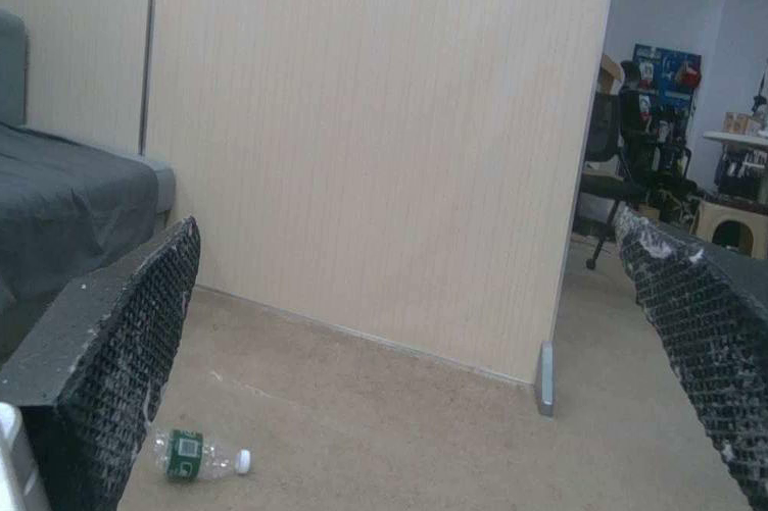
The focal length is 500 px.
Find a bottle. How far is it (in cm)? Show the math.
Position in the image: (186, 456)
Edges: (154, 454), (250, 454)
Apparent size = 250 - 154 = 96 px
Actual size: about 16.1 cm
Depth = focal length * actual size / apparent size = 500 * 16.1 / 96 = 83.9 cm
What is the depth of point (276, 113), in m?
1.355
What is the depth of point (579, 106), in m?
1.157
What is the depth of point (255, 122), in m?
1.375
